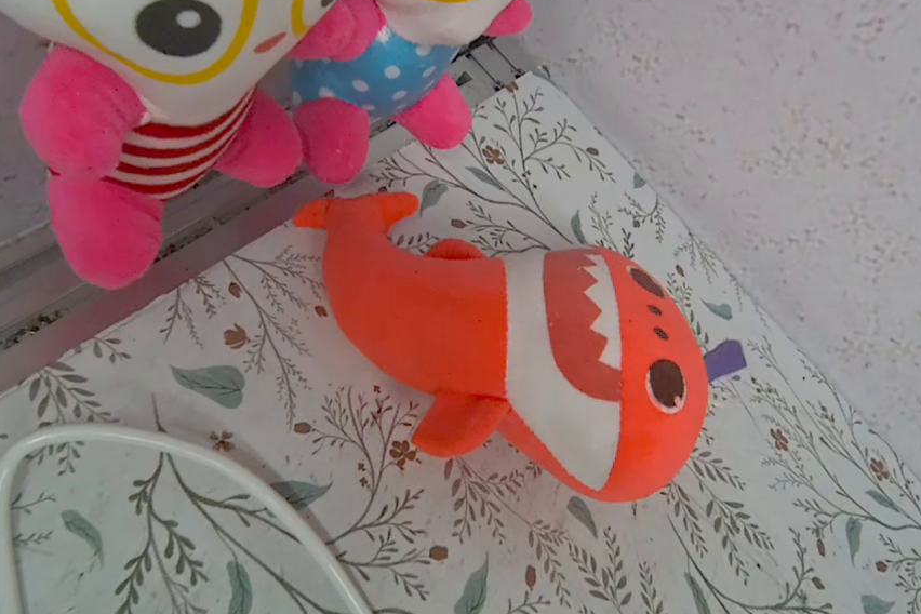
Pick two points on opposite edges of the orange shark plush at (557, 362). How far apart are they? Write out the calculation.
True span ≈ 18.0 cm
Edge pixels: (329, 299), (707, 404)
Span in pixels = √((707 - 329)² + (404 - 299)²) = 392 px
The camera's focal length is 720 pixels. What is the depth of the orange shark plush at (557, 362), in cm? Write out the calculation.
Distance from the camera = focal length · true span / span in pixels = 720 · 18.0 / 392 = 33.1 cm
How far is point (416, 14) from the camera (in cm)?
29.9
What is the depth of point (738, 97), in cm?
48.3
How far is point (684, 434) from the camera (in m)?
0.32
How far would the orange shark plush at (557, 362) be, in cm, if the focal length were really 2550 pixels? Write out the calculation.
Distance from the camera = focal length · true span / span in pixels = 2550 · 18.0 / 392 = 117.1 cm
